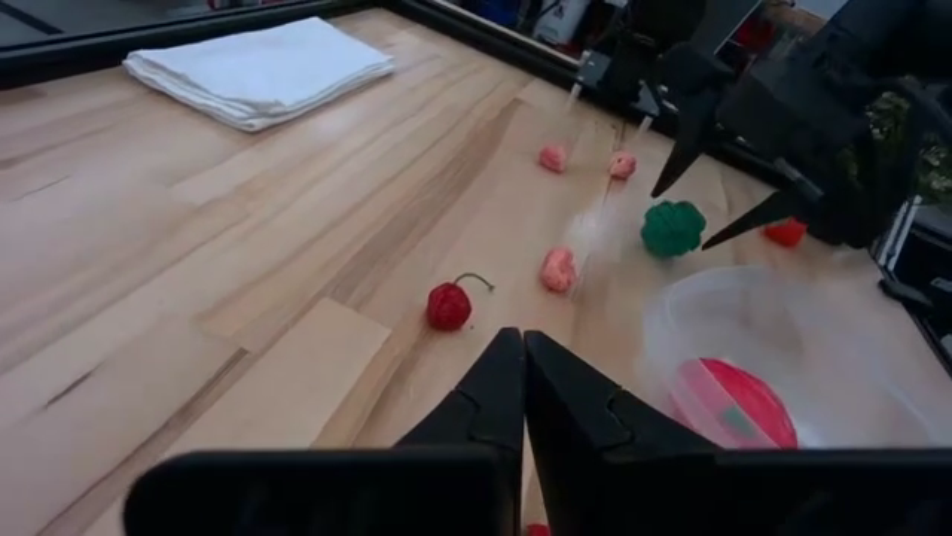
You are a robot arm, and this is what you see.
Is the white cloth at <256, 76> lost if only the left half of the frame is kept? no
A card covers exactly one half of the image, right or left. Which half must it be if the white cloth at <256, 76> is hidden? left
